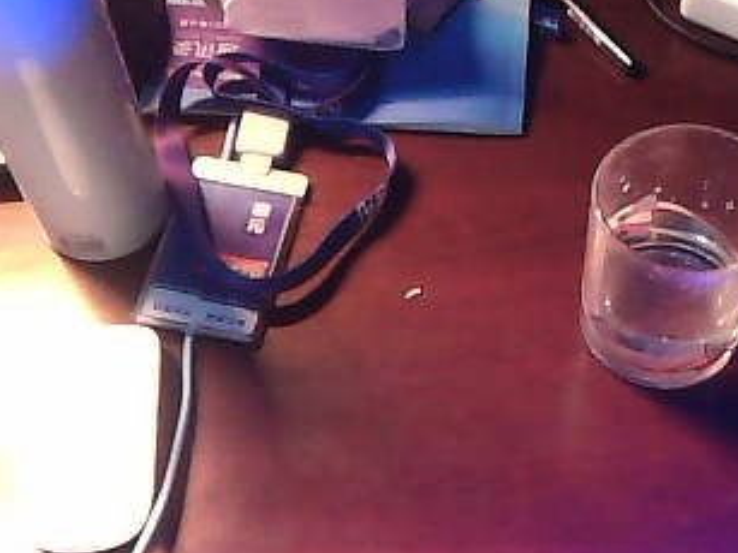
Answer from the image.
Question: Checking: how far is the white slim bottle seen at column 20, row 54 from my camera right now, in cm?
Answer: 44.5

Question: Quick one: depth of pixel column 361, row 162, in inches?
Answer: 22.8

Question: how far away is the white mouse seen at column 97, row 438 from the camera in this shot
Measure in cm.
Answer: 48.7

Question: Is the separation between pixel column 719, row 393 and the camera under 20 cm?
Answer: no

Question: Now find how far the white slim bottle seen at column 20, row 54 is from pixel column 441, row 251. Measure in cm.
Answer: 21.0

